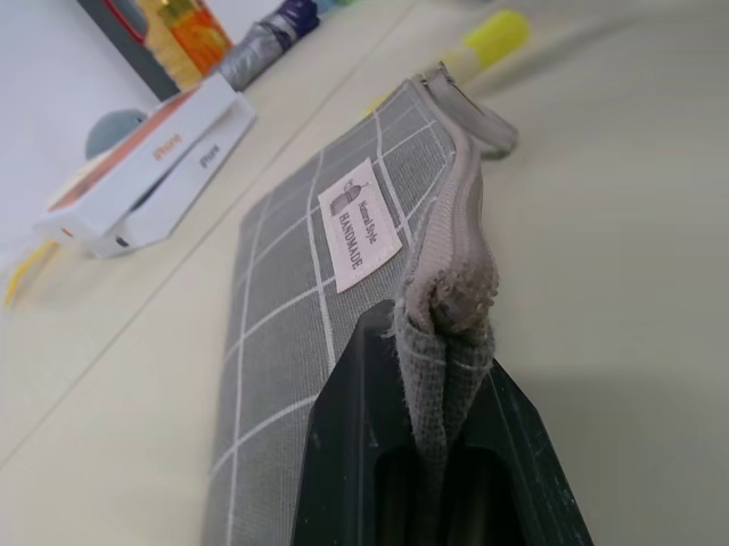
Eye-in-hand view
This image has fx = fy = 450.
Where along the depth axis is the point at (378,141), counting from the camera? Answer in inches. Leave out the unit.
6.7
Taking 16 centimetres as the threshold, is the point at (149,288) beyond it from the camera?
yes
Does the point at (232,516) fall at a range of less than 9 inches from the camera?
yes
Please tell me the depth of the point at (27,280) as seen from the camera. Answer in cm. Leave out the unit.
45.2
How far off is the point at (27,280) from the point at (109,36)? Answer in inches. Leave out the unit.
23.8
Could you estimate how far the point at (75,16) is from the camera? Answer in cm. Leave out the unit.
78.2
